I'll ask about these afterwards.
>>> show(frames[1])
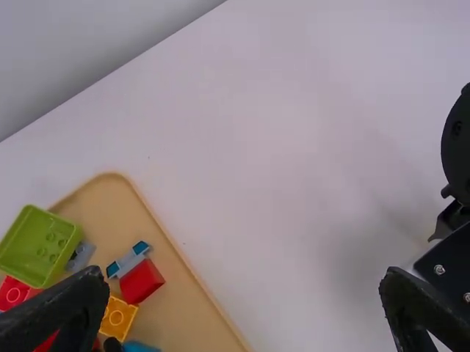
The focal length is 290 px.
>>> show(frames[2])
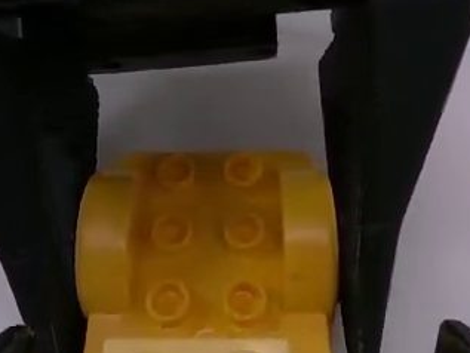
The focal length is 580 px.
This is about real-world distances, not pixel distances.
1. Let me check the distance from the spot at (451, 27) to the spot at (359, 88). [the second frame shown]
As the crow flies, the spot at (451, 27) to the spot at (359, 88) is 1.9 centimetres.
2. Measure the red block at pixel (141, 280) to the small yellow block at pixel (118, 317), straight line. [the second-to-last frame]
The distance from the red block at pixel (141, 280) to the small yellow block at pixel (118, 317) is 3.9 centimetres.
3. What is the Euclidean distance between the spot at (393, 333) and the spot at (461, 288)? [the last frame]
Straight-line distance, the spot at (393, 333) to the spot at (461, 288): 2.2 centimetres.
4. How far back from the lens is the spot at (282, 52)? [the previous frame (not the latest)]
The distance from the camera to the spot at (282, 52) is 39.0 centimetres.
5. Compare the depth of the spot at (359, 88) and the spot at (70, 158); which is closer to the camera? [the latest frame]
Comparing the spot at (359, 88) and the spot at (70, 158), the smaller distance from the camera belongs to the spot at (359, 88).
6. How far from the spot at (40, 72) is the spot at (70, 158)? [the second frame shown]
Going straight from the spot at (70, 158) to the spot at (40, 72) covers 2.3 centimetres.
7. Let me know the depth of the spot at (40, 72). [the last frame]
The spot at (40, 72) has a depth from the camera of 11.3 centimetres.
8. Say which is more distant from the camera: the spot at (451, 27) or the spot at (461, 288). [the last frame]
Looking at the spot at (451, 27) and the spot at (461, 288), the one further back is the spot at (461, 288).
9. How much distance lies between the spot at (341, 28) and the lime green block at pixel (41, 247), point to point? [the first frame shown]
The spot at (341, 28) and the lime green block at pixel (41, 247) sit about 46.1 centimetres from each other.
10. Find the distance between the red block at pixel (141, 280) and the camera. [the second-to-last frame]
The red block at pixel (141, 280) lies at roughly 27.7 centimetres from the camera.
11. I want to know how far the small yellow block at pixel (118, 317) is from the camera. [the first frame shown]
The scene depth at the small yellow block at pixel (118, 317) is 26.8 centimetres.
